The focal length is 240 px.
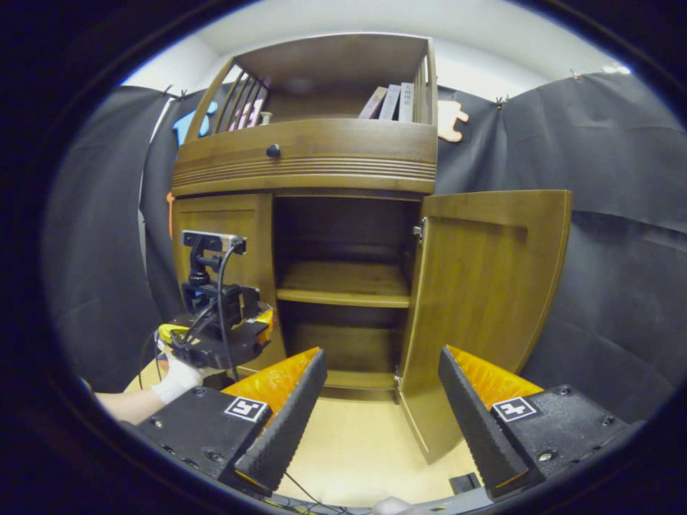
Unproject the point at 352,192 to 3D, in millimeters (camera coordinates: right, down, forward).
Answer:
(13, -127, 382)

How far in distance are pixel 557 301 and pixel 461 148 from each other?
2.909 feet

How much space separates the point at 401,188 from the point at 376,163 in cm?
6.6

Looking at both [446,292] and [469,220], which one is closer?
[469,220]

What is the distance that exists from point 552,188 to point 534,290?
0.847 metres

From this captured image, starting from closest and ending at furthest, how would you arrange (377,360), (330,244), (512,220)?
(512,220), (377,360), (330,244)

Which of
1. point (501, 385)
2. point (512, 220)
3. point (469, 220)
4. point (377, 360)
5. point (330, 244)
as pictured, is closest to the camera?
point (501, 385)

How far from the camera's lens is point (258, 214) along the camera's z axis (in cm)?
40.9

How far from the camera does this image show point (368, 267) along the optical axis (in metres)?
0.700

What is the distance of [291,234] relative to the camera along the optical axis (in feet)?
2.713

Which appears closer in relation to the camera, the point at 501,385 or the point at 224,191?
the point at 501,385

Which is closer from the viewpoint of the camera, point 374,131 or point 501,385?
point 501,385

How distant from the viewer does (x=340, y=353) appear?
68.0cm

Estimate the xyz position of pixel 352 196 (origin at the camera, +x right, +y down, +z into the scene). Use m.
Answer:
(0.013, -0.121, 0.387)

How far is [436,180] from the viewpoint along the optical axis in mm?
918

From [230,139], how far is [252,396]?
49.0cm

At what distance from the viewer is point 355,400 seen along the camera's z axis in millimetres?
550

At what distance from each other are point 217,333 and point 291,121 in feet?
1.365

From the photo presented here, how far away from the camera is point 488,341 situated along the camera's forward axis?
17.2 cm

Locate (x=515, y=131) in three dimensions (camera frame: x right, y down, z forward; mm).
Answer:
(818, -741, 731)

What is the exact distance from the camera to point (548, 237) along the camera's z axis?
0.109 meters

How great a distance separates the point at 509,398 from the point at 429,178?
379 mm

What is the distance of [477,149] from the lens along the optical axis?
873mm
